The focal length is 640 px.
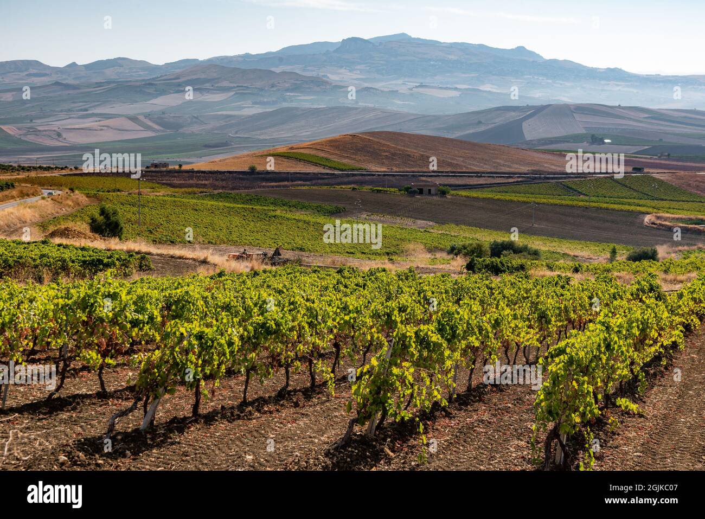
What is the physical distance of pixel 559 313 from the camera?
35.2 m

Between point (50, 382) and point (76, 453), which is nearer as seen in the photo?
point (76, 453)

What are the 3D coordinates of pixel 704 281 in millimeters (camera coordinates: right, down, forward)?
(26833, 1694, 48438)

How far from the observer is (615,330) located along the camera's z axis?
1015 inches

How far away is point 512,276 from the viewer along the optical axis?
54.8 m

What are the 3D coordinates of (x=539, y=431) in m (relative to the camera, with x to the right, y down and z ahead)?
(6.83, 6.29, 23.25)

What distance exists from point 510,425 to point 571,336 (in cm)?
425

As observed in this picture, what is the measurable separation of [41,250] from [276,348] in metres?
32.7

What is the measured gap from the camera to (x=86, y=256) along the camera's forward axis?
51906mm

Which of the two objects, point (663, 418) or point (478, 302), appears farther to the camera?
point (478, 302)

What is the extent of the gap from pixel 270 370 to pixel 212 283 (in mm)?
15346

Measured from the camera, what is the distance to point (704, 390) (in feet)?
92.4

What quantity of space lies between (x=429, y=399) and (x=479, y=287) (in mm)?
19404

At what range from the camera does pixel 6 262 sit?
44.8 meters

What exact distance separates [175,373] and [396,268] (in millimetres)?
49964

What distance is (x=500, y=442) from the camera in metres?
21.9

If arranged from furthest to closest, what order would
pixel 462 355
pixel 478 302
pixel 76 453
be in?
pixel 478 302 > pixel 462 355 > pixel 76 453

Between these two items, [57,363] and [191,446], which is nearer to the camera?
[191,446]

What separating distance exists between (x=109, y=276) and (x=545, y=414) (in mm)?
18283

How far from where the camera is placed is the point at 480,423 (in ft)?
77.3

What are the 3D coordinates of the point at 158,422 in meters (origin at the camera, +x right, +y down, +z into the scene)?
(-6.60, 5.53, 21.59)

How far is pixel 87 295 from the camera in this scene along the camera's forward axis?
2344 centimetres

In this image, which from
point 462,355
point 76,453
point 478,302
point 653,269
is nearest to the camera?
point 76,453
